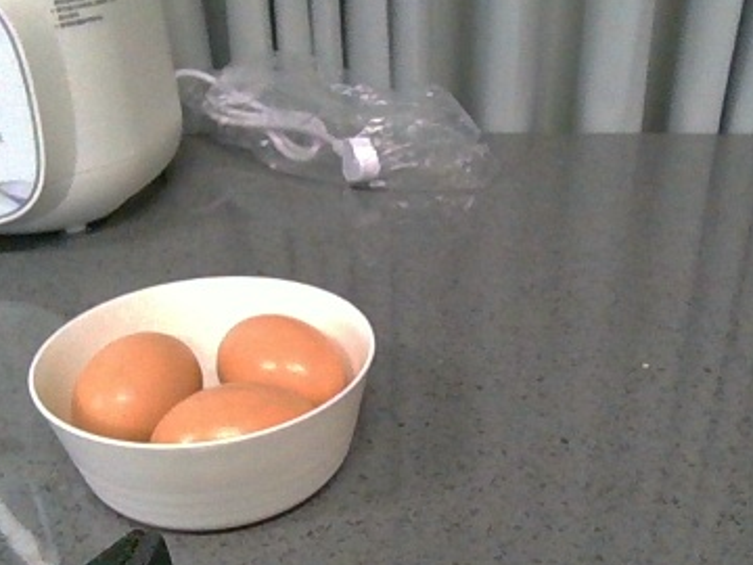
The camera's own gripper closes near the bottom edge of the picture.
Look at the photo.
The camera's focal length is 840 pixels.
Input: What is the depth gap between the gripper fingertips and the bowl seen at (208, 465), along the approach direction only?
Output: around 12.4 centimeters
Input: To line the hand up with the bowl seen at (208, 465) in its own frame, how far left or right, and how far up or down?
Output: left: 7.4 centimeters; down: 7.8 centimeters
